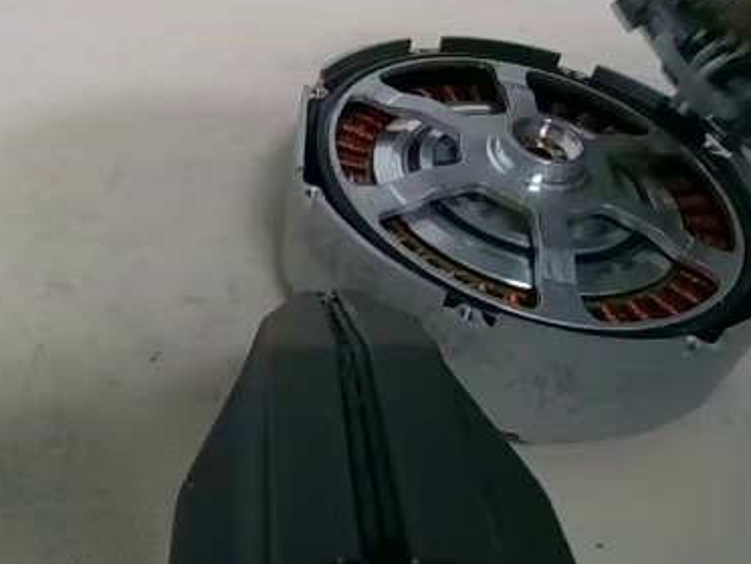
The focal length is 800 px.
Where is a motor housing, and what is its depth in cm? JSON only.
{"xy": [533, 381], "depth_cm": 12.2}
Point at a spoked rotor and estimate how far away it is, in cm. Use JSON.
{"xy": [546, 186], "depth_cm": 13.8}
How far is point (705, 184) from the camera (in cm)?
14.3
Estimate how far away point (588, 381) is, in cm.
12.2
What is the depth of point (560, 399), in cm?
12.4
